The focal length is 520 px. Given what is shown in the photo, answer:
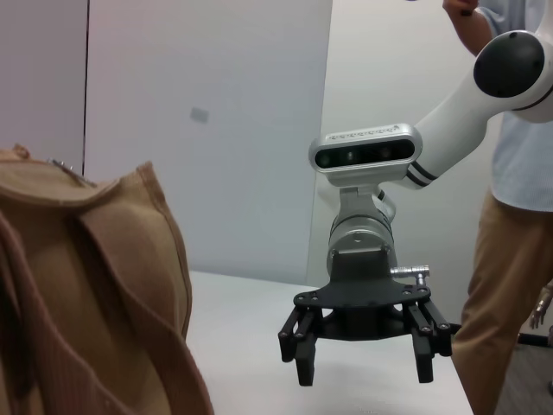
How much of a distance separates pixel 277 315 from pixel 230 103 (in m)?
0.383

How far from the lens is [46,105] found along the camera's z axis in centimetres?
84.2

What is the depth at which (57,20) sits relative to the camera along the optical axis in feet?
2.769

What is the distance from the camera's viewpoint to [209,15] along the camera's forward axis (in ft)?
2.961

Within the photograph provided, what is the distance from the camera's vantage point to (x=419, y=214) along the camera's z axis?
215.8cm

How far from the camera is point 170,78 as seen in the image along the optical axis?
3.056 ft

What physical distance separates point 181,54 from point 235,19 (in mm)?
113

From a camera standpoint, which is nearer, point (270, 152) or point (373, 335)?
point (373, 335)

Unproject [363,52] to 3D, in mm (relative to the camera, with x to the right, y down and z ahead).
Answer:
(348, -594, 1992)

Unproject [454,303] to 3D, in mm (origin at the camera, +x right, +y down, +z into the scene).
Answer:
(766, 392, 2206)

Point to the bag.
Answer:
(78,285)

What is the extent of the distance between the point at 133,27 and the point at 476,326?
3.126ft

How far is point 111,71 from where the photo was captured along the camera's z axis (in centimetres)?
94.2

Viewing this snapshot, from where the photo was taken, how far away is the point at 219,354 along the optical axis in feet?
2.046

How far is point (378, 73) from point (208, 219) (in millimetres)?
1276

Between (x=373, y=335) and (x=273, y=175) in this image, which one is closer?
(x=373, y=335)

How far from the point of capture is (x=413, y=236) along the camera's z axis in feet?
7.142

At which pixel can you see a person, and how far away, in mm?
[510,259], 1137 mm
